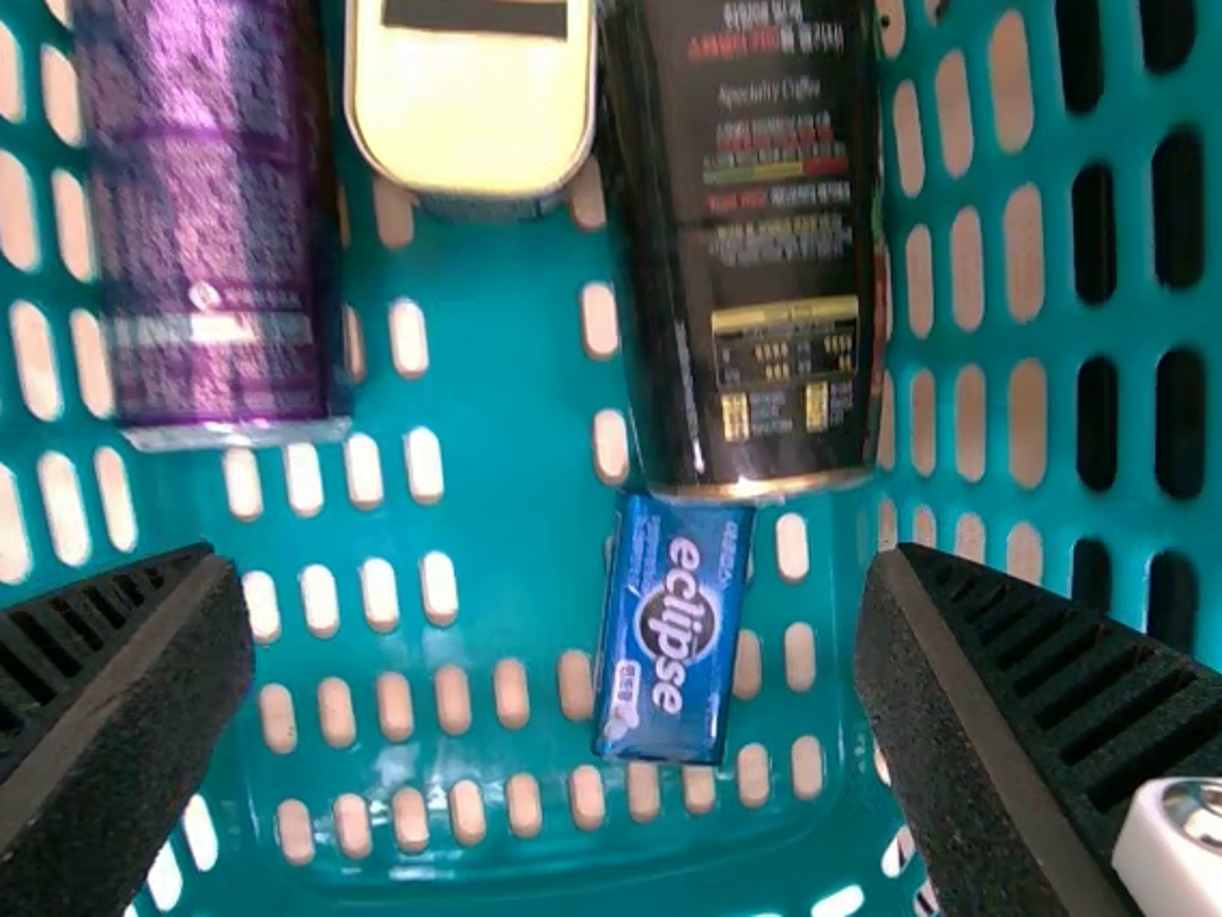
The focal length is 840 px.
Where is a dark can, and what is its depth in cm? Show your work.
Pixel: (756, 252)
Edge pixels: (622, 246), (874, 246)
Size in the image = 874 - 622 = 252 px
True size ≈ 5.8 cm
Distance = focal length · true size / size in the image = 840 · 5.8 / 252 = 19.3 cm
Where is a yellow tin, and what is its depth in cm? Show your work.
Pixel: (470, 100)
Edge pixels: (345, 95), (594, 95)
Size in the image = 594 - 345 = 249 px
True size ≈ 5.8 cm
Distance = focal length · true size / size in the image = 840 · 5.8 / 249 = 19.6 cm
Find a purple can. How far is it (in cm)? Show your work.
Pixel: (216, 229)
Edge pixels: (95, 216), (333, 200)
Size in the image = √((333 - 95)² + (216 - 200)²) = 239 px
True size ≈ 5.3 cm
Distance = focal length · true size / size in the image = 840 · 5.3 / 239 = 18.6 cm
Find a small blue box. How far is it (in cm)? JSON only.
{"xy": [672, 625], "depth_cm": 23.9}
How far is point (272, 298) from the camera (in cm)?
19.5
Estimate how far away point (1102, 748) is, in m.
0.077
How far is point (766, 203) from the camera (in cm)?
18.5
